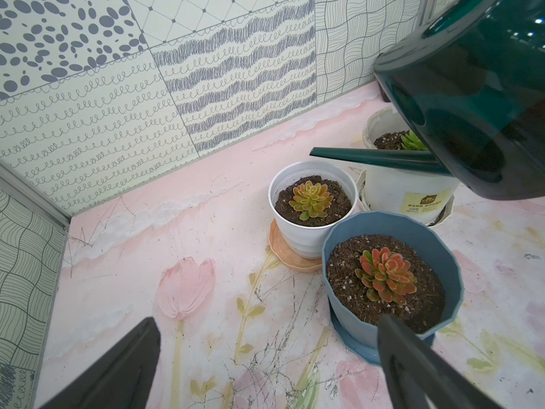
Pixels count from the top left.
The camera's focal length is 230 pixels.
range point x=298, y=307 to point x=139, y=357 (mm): 309
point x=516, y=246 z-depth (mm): 365
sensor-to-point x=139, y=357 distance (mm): 82
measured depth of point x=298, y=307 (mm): 361
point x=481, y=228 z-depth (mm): 392
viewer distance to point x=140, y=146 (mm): 590
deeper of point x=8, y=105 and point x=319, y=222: point x=8, y=105
